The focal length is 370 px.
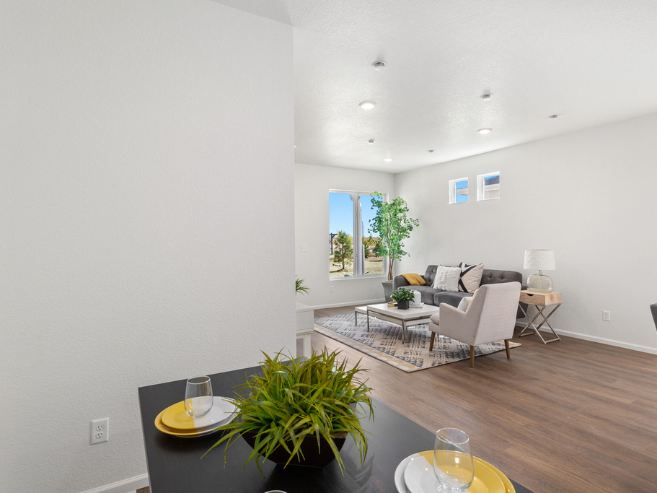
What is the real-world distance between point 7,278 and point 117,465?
1.05 m

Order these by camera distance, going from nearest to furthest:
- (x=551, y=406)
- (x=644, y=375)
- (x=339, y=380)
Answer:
(x=339, y=380), (x=551, y=406), (x=644, y=375)

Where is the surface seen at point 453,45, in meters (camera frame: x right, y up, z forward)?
(0.89, 1.42, 2.62)

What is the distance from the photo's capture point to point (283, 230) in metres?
2.35

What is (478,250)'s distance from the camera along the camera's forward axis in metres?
6.08

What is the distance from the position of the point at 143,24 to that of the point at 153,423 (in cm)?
194

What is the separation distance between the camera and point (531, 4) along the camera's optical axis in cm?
218

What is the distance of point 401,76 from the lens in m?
3.14

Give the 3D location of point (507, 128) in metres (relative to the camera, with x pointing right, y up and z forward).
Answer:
(2.25, 1.47, 4.62)

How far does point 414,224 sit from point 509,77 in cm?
427

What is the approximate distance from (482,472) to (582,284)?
16.0ft

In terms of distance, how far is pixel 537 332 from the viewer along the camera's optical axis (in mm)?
4690

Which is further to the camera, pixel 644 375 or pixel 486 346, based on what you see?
pixel 486 346

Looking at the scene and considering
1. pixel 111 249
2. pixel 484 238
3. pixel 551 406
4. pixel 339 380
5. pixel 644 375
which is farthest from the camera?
pixel 484 238

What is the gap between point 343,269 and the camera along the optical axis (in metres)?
7.48

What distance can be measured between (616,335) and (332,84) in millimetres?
4378

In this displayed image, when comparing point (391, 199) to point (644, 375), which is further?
point (391, 199)

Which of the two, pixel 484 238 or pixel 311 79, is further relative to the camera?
pixel 484 238

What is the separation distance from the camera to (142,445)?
1968 millimetres

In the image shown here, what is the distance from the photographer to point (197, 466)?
36.1 inches

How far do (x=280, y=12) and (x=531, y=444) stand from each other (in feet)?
10.1

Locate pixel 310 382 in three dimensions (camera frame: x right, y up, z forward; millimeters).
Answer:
(-43, -334, 915)

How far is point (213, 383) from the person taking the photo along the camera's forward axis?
1.45 m
